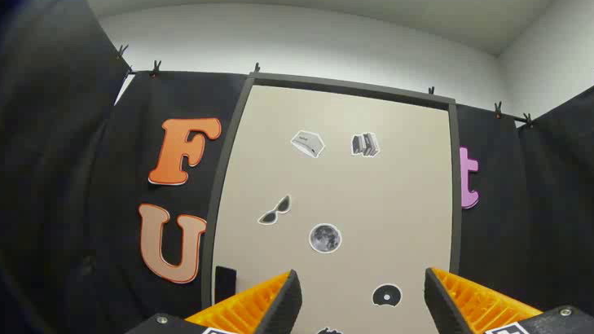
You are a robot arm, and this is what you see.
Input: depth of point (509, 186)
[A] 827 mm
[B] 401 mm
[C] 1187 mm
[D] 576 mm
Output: [A]
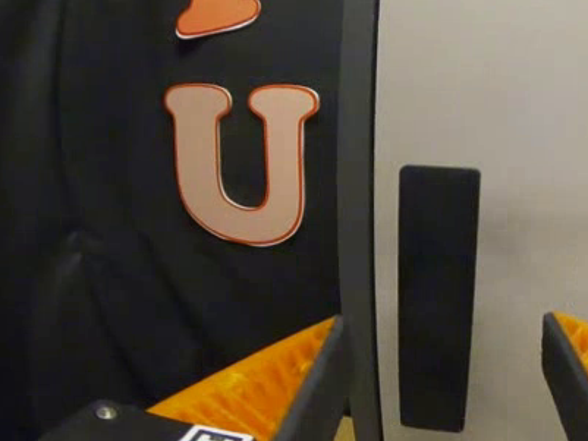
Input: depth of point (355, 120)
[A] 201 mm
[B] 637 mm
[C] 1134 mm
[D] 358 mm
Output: [A]
